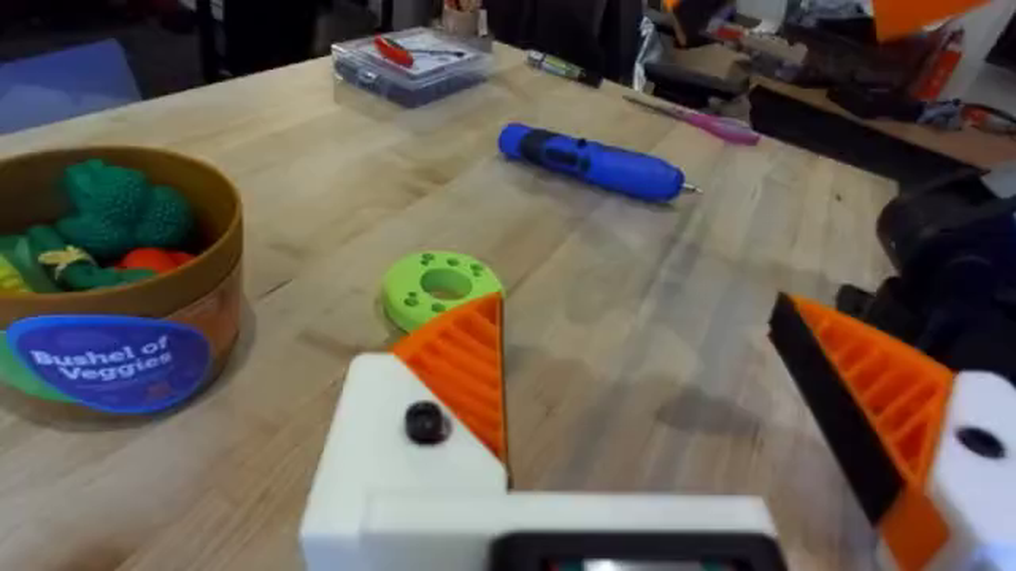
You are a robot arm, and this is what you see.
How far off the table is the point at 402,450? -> approx. 0.172 metres
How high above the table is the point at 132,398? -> approx. 0.024 metres
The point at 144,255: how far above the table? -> approx. 0.067 metres
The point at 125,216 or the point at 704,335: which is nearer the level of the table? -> the point at 704,335
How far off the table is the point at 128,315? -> approx. 0.083 metres
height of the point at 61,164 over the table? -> approx. 0.092 metres
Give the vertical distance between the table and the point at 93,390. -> approx. 0.036 metres
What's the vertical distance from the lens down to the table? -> approx. 0.277 metres
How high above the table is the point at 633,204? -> approx. 0.000 metres
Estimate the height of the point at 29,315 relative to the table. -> approx. 0.088 metres
